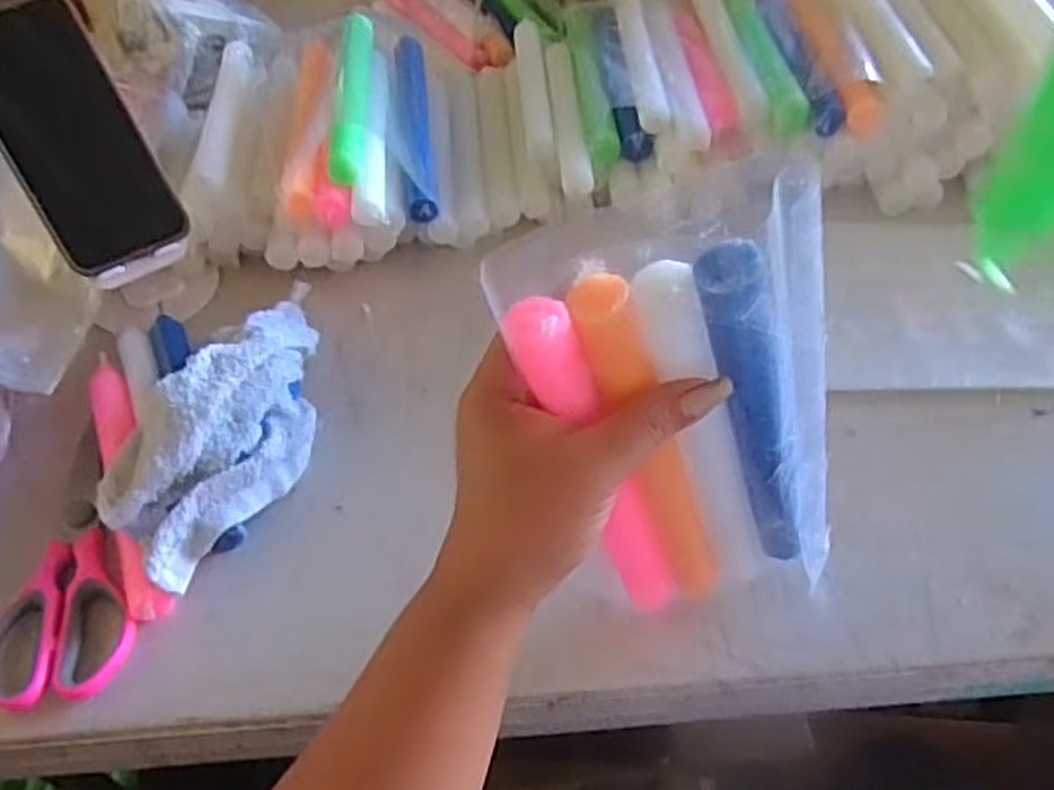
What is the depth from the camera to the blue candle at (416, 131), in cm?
63.8
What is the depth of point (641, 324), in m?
0.339
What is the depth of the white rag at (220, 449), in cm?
50.3
